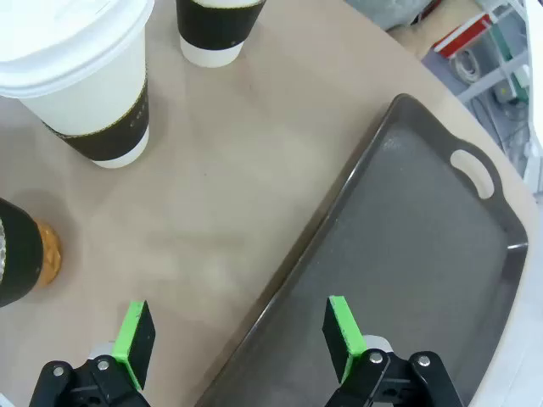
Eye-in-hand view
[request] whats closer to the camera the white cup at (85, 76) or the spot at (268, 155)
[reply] white cup at (85, 76)
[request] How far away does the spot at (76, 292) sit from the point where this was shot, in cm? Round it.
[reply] 21
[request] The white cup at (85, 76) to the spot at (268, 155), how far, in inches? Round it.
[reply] 7
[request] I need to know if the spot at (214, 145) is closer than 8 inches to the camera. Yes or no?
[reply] no
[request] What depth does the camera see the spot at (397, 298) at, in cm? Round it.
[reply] 28
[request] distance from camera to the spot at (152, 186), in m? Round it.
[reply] 0.24
